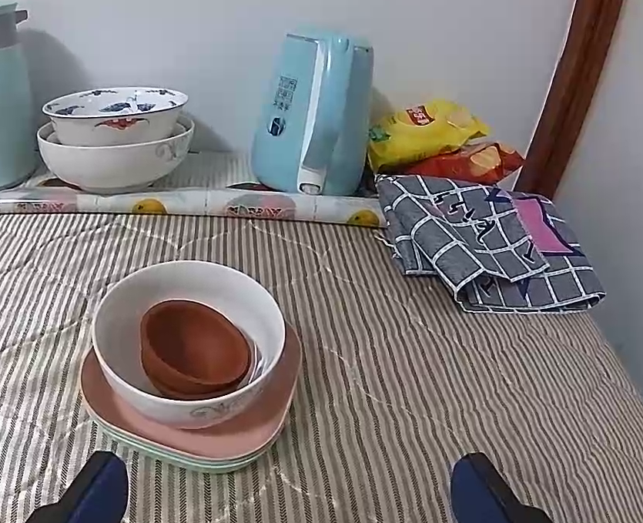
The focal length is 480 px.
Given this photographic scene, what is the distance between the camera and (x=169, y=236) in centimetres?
48.2

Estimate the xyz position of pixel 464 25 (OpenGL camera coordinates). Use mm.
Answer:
(221, 368, -643)

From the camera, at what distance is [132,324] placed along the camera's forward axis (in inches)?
11.46

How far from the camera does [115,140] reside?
0.466 metres

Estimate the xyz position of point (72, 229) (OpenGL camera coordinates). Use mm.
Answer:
(-267, 41, -461)

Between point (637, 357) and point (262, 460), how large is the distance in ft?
1.891

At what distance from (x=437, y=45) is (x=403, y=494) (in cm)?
62.2

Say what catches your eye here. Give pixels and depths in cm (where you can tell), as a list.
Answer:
- larger plain white bowl (115, 162): 46.1 cm
- pale green plate (213, 466): 25.6 cm
- small brown bowl (194, 346): 30.1 cm
- folded checked cloth (490, 246): 53.3 cm
- light blue kettle (315, 115): 51.5 cm
- blue-patterned bowl (115, 112)

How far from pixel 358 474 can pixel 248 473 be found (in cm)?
7.5

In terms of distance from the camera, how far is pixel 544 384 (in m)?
0.413

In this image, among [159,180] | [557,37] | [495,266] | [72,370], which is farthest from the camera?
[557,37]

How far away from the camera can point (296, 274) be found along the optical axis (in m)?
0.470

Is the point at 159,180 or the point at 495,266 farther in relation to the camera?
the point at 159,180

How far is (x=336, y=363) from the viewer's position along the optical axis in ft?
1.260

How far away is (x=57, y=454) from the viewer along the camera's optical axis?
0.850 feet

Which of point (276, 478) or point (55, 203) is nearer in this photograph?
point (276, 478)

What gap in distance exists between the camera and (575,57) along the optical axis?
654 millimetres

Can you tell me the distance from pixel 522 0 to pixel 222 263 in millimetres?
620
